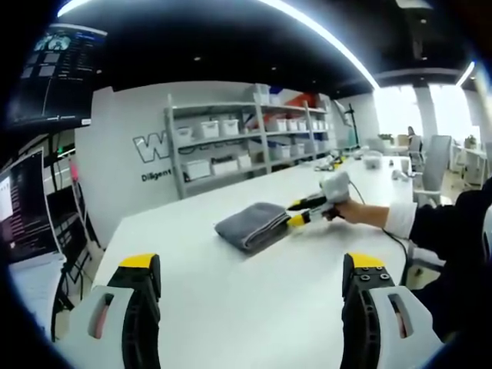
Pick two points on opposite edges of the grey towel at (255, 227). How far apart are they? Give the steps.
Physical span ≈ 17.6 cm
Endpoints: (228, 242), (285, 212)
Apparent span = √((285 − 228)² + (242 − 212)²) = 64 px
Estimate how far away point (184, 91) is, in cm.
250.3
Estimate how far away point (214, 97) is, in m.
2.835
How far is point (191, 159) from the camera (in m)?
2.733
